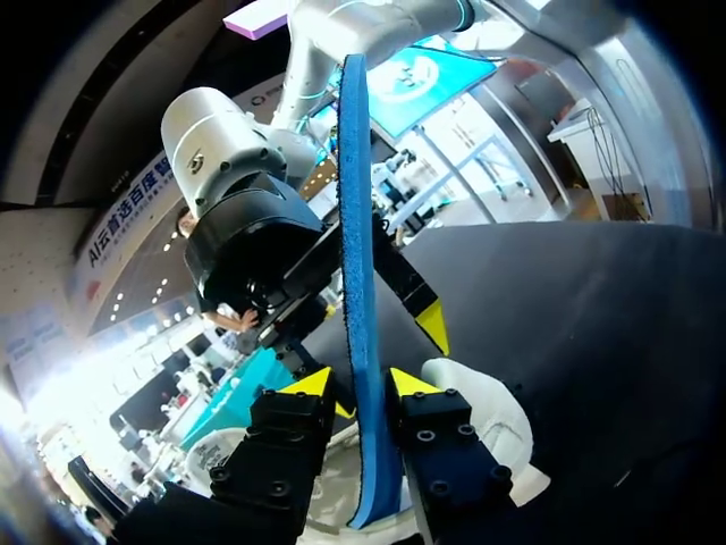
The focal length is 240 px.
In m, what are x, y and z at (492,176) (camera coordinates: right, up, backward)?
(1.731, 1.335, -2.624)

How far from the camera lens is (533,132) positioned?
46.03 inches

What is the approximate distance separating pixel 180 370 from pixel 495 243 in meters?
6.21

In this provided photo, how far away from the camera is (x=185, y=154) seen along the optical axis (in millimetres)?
145

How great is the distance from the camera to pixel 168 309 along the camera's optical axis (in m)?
4.54

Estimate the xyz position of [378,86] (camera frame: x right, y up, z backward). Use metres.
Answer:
(0.106, 1.202, -1.159)

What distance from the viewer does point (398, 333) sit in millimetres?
444

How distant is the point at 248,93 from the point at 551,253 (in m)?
7.53

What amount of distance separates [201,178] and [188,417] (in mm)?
1473

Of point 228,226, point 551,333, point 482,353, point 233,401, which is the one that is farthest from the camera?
point 233,401

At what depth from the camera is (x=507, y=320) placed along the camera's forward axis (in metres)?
0.25

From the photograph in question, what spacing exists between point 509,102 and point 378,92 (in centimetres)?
96.0

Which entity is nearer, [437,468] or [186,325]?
[437,468]

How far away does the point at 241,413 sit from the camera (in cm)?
36.9

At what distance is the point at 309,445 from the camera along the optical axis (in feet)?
0.20

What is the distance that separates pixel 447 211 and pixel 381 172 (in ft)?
6.01

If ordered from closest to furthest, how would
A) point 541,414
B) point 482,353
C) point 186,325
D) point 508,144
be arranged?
1. point 541,414
2. point 482,353
3. point 508,144
4. point 186,325

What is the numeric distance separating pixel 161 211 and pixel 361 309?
24.631 feet

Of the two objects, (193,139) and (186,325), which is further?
(186,325)

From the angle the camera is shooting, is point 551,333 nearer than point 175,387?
Yes

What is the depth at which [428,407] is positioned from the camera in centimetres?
7.6

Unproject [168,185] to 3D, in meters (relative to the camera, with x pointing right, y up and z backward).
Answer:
(-5.427, 2.592, -4.746)

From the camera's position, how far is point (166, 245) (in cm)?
488.6
